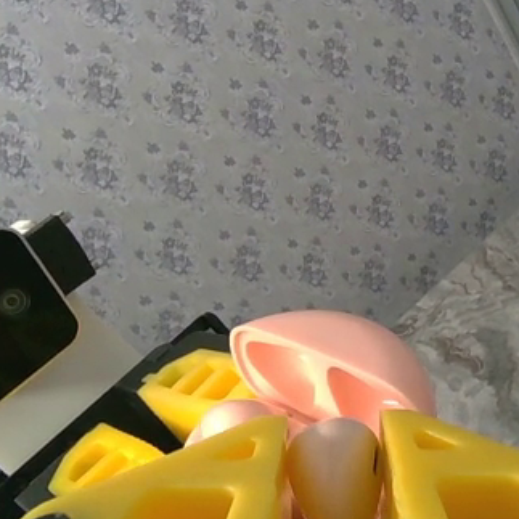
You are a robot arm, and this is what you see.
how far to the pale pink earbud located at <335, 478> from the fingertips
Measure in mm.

14 mm

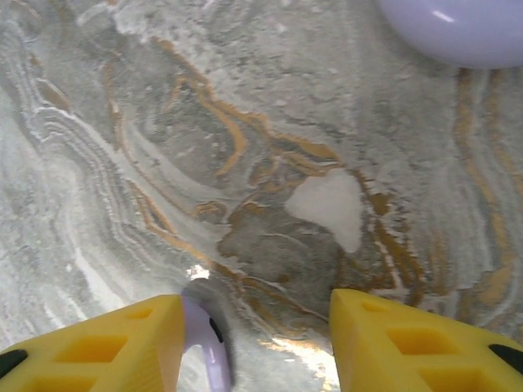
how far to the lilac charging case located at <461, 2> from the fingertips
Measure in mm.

81 mm

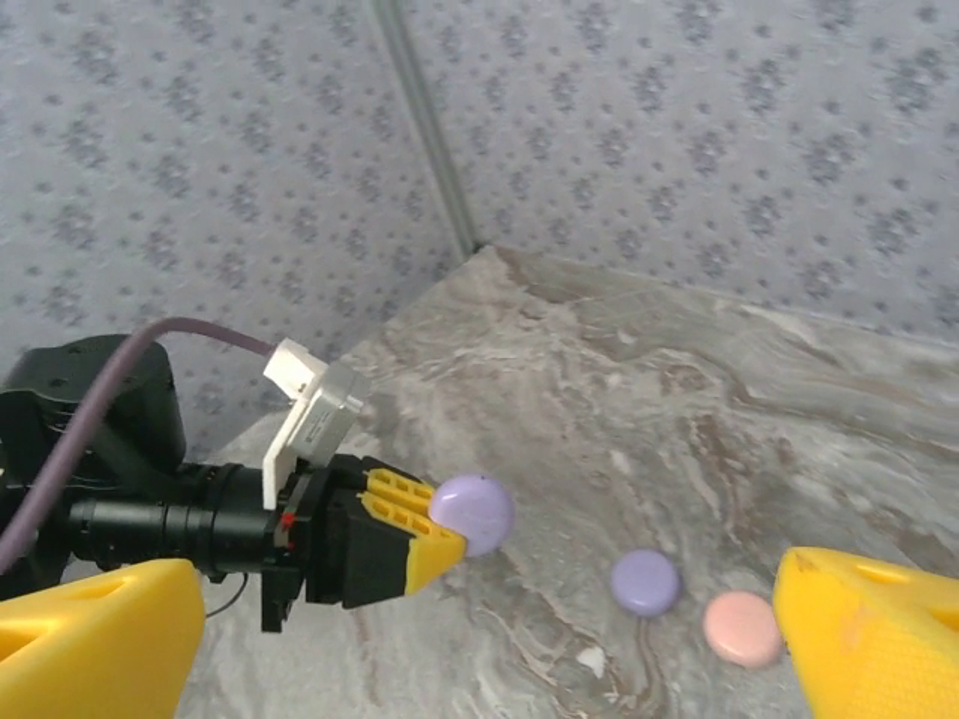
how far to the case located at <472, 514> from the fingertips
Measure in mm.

236 mm

